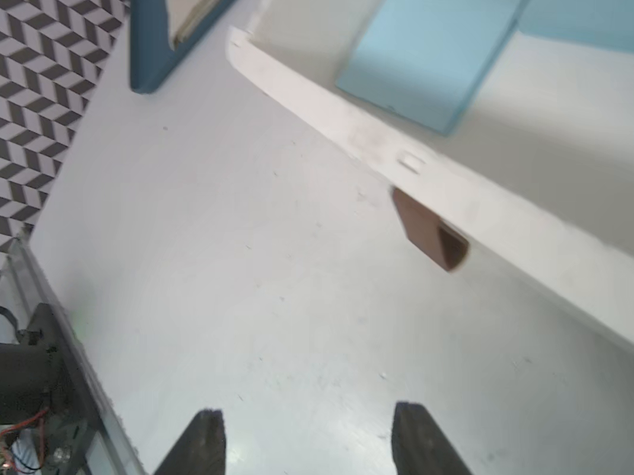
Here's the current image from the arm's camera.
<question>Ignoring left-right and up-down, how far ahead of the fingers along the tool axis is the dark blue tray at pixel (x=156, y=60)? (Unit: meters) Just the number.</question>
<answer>0.381</answer>
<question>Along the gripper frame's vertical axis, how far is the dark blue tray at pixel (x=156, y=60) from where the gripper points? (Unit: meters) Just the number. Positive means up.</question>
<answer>0.017</answer>
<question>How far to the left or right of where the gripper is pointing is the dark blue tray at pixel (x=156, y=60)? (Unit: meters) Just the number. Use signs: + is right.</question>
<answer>-0.139</answer>
